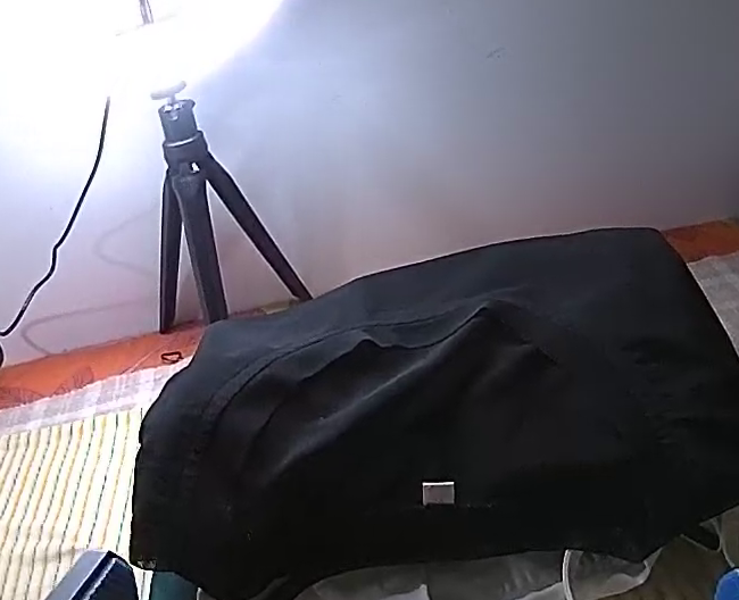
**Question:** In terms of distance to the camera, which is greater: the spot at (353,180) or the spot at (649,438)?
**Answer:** The spot at (353,180)

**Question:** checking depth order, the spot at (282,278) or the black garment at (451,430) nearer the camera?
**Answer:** The black garment at (451,430)

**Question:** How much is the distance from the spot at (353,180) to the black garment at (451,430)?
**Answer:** 0.308 meters

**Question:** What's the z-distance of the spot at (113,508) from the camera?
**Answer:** 0.389 meters

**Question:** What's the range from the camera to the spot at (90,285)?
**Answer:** 0.546 meters

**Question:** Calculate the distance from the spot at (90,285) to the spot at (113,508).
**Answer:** 0.221 meters

